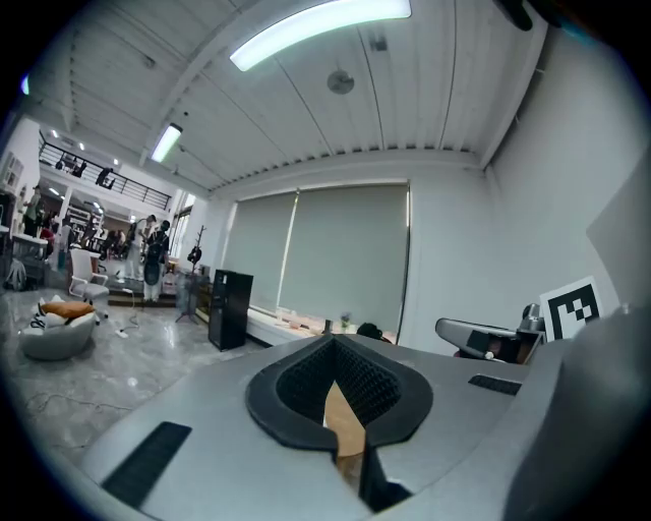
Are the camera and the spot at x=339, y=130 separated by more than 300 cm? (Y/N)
N.

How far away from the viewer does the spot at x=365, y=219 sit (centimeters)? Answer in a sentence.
In this image, the depth of the spot at x=365, y=219 is roughly 192.0 cm.

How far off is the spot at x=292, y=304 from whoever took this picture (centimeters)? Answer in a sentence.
The distance between the lens and the spot at x=292, y=304 is 211.6 cm.

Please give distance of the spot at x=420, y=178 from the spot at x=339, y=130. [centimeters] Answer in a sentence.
distance from the spot at x=420, y=178 to the spot at x=339, y=130 is roughly 111.9 cm

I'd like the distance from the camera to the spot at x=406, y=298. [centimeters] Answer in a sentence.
Along the camera's viewing axis, the spot at x=406, y=298 is 151.4 cm out.

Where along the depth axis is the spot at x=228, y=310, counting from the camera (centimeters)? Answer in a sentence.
Relative to the camera, the spot at x=228, y=310 sits at a depth of 164.4 cm.

